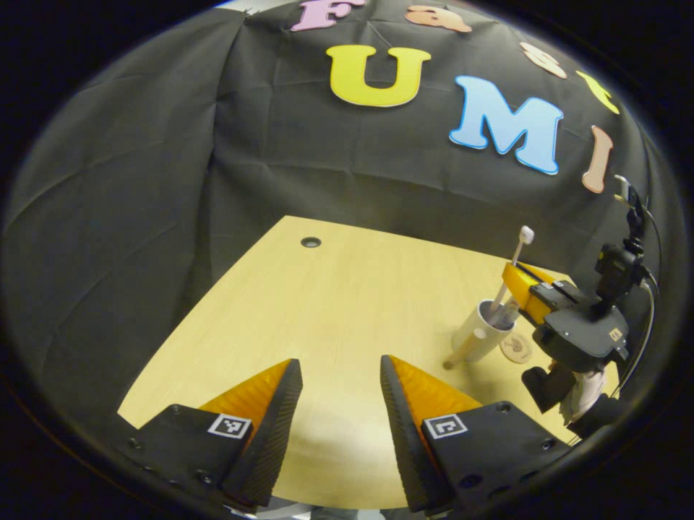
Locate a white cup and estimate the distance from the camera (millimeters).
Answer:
(476, 328), 287 millimeters

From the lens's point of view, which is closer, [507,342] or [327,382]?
[327,382]

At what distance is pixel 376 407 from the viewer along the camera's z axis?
0.262m

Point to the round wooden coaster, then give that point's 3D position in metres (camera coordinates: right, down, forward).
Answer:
(516, 348), at (0.370, 0.217, 0.361)

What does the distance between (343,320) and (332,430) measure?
0.229 metres

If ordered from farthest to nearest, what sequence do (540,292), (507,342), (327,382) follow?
(507,342) > (327,382) > (540,292)

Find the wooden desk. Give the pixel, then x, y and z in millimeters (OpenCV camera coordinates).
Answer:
[344, 303], at (-5, 99, 449)

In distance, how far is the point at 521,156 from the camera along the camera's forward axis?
511 millimetres

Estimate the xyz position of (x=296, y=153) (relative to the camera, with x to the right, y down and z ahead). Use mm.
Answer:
(-182, -442, 739)

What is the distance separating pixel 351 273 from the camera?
21.28 inches

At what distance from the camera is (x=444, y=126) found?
568 millimetres

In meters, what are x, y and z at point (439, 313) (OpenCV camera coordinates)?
(0.197, 0.130, 0.449)

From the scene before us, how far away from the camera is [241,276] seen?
1.570 feet

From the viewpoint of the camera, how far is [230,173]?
80.4 centimetres

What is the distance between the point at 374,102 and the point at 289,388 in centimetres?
84.3

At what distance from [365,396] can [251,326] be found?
9.19 inches

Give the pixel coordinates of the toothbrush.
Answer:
(526,235)

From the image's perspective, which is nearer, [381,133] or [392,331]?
[392,331]

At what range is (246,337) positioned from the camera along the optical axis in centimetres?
34.3

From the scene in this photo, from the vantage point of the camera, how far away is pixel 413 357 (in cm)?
34.7

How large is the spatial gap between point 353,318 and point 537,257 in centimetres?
79.9
